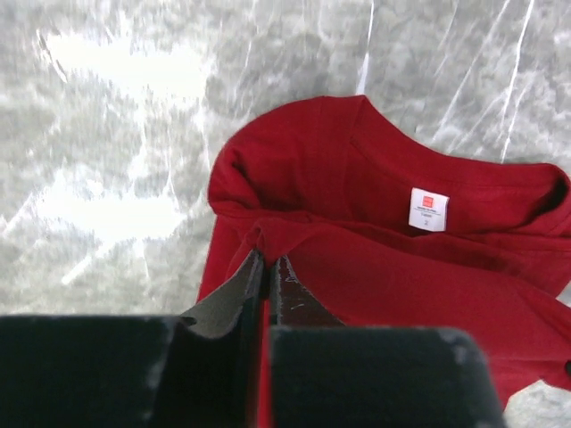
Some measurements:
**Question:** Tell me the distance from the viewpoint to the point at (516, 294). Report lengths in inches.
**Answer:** Maybe 8.2 in.

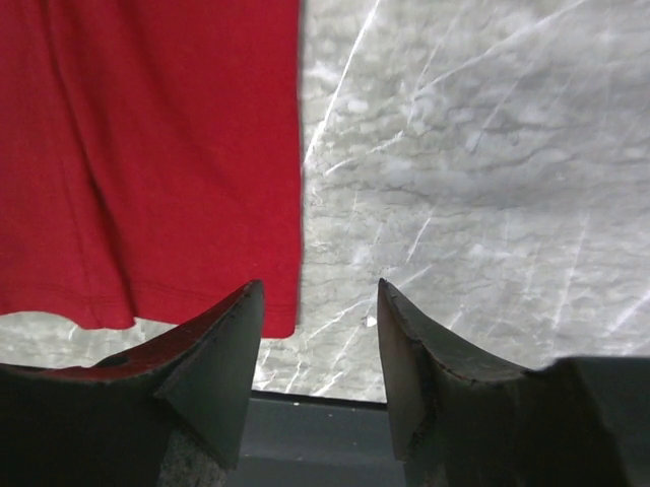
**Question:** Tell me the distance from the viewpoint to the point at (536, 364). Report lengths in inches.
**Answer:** Maybe 10.5 in.

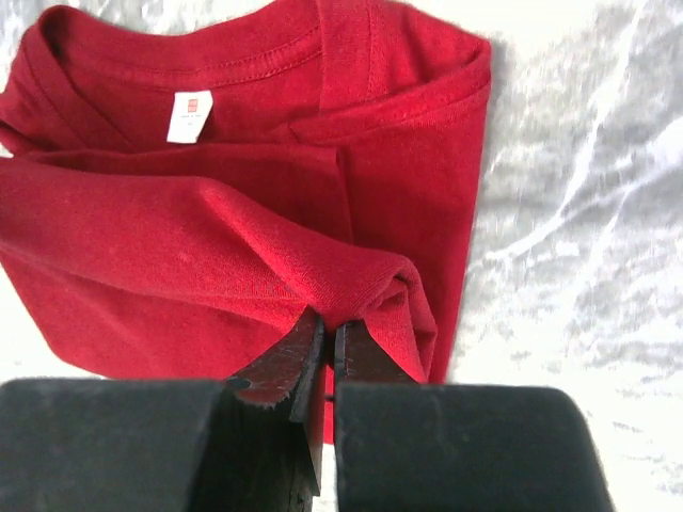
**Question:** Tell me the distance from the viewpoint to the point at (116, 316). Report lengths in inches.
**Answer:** Maybe 9.2 in.

